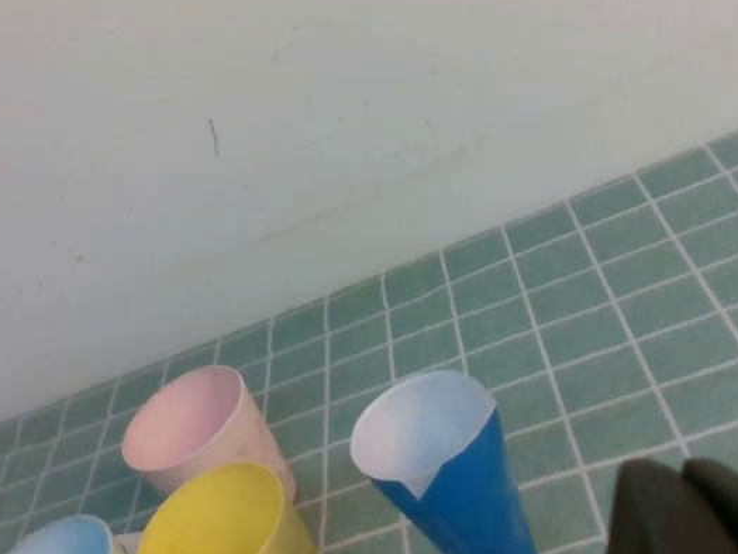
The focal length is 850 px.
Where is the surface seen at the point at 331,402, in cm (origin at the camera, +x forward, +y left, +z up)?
(50.9, 2.2, -7.5)

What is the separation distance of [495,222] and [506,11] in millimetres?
140

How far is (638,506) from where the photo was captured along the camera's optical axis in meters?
0.10

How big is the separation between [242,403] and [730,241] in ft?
0.91

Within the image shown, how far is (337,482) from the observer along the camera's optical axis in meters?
0.46

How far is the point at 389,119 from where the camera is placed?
53.4 cm

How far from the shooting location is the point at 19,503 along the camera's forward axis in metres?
0.56

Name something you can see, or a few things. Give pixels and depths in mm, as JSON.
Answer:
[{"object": "dark blue cup", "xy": [451, 494], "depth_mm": 295}]

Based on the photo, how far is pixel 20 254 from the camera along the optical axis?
0.58 metres

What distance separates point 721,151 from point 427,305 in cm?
20.2

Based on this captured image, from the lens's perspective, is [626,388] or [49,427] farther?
[49,427]

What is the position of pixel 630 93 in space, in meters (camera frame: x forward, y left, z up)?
(0.532, -0.159, 0.112)

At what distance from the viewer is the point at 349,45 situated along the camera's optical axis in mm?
507

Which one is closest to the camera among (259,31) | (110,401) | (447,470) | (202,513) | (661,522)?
(661,522)

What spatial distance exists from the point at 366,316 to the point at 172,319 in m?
0.15

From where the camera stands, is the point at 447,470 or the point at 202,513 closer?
the point at 447,470

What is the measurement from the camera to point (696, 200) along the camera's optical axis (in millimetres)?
513

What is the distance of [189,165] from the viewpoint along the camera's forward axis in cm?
54.7
